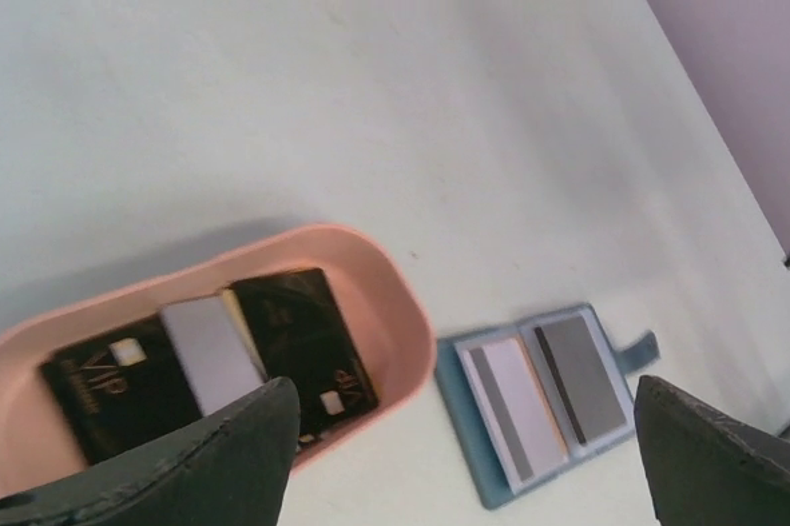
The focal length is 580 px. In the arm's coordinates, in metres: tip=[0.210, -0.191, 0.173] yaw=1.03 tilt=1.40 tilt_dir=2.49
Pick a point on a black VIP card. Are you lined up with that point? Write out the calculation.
Black VIP card: at (112, 374)
Where the gripper would land if lowered straight down: (276, 495)
Error right in the image ≈ -0.080 m
Error up in the image ≈ 0.040 m
Image right, in the arm's axes = (cos(yaw), sin(yaw)) = (cos(1.03), sin(1.03)) = (0.515, 0.857)
Image up, in the arm's axes = (-sin(yaw), cos(yaw)) = (-0.857, 0.515)
Move = error right × image right + error up × image up = -0.080 × (0.515, 0.857) + 0.040 × (-0.857, 0.515) = (-0.075, -0.048) m
Goal = tip + move = (0.210, -0.191) + (-0.075, -0.048) = (0.135, -0.239) m
Distance to move = √((-0.075)² + (-0.048)²) = 0.089 m
Lined up (within 0.02 m)? 0.089 ≥ 0.02, so no
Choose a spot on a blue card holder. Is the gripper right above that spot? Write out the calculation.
Blue card holder: at (636, 354)
Where the gripper would land if lowered straight down: (276, 495)
Error right in the image ≈ 0.239 m
Error up in the image ≈ 0.123 m
Image right, in the arm's axes = (cos(yaw), sin(yaw)) = (cos(1.03), sin(1.03)) = (0.515, 0.857)
Image up, in the arm's axes = (-sin(yaw), cos(yaw)) = (-0.857, 0.515)
Move = error right × image right + error up × image up = 0.239 × (0.515, 0.857) + 0.123 × (-0.857, 0.515) = (0.018, 0.268) m
Goal = tip + move = (0.210, -0.191) + (0.018, 0.268) = (0.228, 0.077) m
Distance to move = √(0.018² + 0.268²) = 0.269 m
Lined up (within 0.02 m)? 0.269 ≥ 0.02, so no
